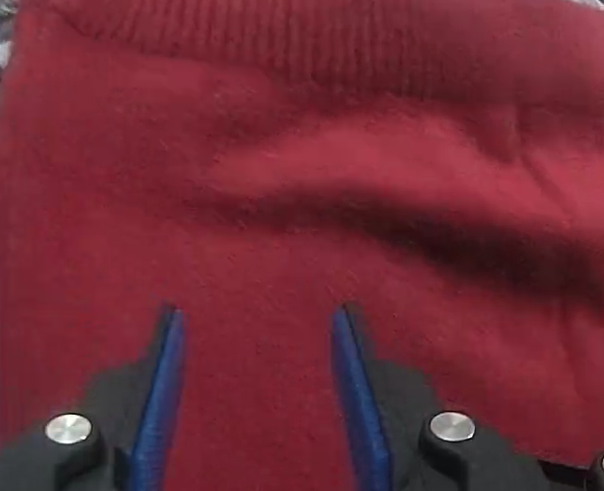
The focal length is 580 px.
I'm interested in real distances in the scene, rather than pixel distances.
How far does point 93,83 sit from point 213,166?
0.06m

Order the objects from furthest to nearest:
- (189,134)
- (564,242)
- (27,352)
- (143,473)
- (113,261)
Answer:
(564,242) → (189,134) → (113,261) → (27,352) → (143,473)

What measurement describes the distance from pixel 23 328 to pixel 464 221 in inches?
6.94

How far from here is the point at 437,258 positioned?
0.763 ft

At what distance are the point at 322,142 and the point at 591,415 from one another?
18.5 centimetres

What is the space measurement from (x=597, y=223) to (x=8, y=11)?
30.1 cm

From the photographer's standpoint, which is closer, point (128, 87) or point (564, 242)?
point (128, 87)

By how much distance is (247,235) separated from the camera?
0.22 meters

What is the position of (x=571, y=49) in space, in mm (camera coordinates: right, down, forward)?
(159, -109, 296)

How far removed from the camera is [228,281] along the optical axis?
20.8cm

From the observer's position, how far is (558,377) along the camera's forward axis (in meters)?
0.25

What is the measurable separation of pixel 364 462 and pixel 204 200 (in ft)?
0.48

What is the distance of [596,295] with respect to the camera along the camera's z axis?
0.26m

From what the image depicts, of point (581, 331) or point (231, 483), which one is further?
point (581, 331)

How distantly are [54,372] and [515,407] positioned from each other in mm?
184

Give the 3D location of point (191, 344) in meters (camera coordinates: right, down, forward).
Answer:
(-0.037, 0.034, 0.192)

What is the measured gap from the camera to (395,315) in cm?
22.5

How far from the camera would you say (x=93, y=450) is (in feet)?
0.25

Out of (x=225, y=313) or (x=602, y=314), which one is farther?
(x=602, y=314)

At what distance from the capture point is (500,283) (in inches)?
9.51

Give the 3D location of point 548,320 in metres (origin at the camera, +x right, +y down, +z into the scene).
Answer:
(0.114, 0.037, 0.250)

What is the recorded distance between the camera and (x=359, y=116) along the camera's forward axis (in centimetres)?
25.1

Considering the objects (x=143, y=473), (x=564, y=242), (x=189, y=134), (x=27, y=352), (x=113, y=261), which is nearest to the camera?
(x=143, y=473)
